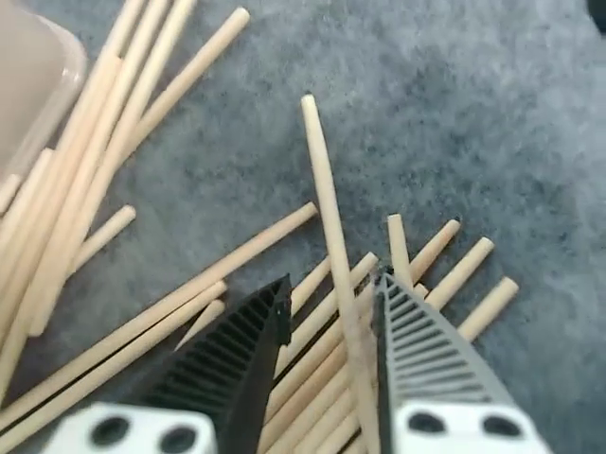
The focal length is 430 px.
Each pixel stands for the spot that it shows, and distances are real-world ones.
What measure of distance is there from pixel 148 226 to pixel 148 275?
0.059 feet

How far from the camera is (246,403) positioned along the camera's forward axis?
93 mm

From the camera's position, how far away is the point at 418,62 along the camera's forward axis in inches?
6.02

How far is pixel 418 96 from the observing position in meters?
0.15

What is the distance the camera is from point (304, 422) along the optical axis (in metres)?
0.14

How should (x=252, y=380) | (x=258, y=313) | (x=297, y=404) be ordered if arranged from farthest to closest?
(x=297, y=404) > (x=258, y=313) > (x=252, y=380)

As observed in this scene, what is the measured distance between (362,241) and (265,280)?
3.6 centimetres

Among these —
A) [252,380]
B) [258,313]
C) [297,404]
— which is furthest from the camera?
[297,404]

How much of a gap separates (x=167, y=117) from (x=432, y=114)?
0.318ft

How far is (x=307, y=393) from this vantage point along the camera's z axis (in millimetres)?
138

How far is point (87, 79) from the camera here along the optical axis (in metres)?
0.16

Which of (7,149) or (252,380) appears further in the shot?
(7,149)

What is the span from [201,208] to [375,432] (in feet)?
0.31

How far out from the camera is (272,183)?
153 millimetres

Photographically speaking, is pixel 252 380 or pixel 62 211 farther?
pixel 62 211

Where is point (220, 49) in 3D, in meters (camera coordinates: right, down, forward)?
(-0.031, -0.067, 0.160)

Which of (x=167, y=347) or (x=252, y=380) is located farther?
(x=167, y=347)

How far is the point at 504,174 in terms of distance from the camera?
14.6cm

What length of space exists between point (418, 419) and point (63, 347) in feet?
0.43

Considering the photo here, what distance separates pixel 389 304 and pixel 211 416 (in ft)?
0.17

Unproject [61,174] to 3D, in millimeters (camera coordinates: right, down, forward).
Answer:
(-86, -20, 154)

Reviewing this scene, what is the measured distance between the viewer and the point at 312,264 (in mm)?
149

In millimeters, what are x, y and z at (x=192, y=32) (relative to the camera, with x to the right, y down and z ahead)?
(-42, -75, 164)
